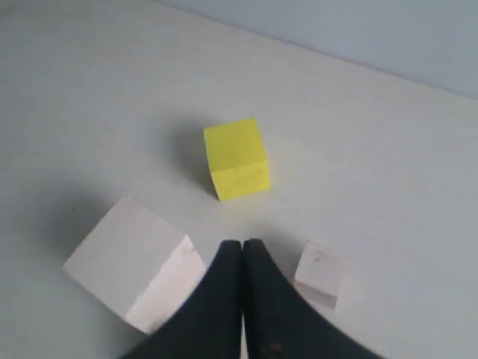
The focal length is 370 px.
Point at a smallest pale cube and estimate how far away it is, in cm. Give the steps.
Location: (321, 273)
Edges: (298, 268), (342, 280)
Size in the image = sqrt((342 - 298)^2 + (280 - 268)^2) = 46 px
Actual size ≈ 3.9 cm
Depth = focal length * actual size / size in the image = 370 * 3.9 / 46 = 31.4 cm
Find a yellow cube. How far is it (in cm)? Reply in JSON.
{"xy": [237, 157], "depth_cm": 37.9}
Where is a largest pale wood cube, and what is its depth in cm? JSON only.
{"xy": [131, 258], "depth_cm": 31.5}
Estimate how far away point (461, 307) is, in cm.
33.5
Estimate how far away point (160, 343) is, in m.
0.066
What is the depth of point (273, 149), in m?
0.467
